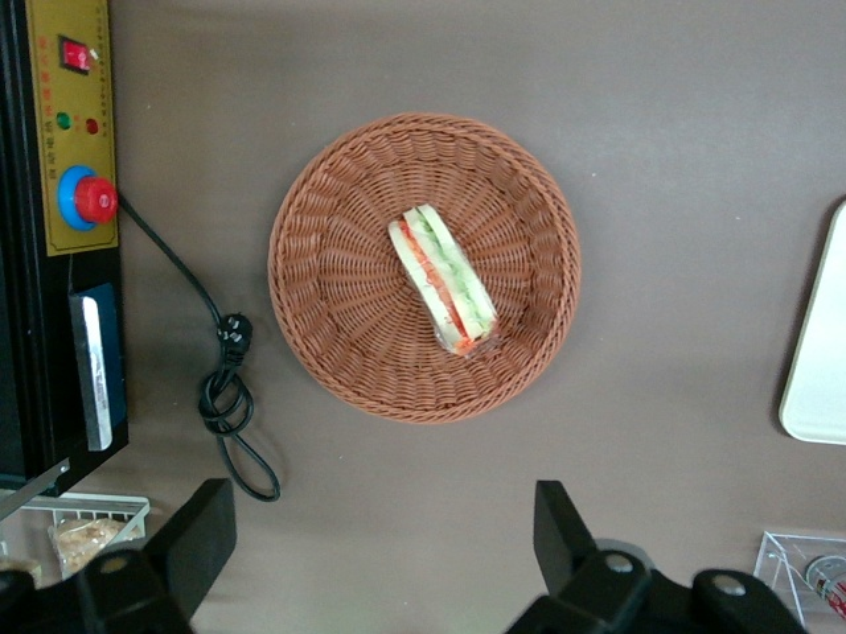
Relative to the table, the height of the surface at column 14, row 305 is 5 inches.
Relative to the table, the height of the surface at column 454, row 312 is 4 inches.
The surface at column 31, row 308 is 5 inches above the table.
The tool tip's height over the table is 15 inches.
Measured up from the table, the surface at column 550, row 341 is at 2 inches.
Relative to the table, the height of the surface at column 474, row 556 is 0 inches.
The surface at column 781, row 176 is 0 inches above the table.
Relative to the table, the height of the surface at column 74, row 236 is 3 inches.
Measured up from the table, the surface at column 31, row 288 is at 5 inches.
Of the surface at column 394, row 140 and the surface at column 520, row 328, the surface at column 520, row 328 is lower.
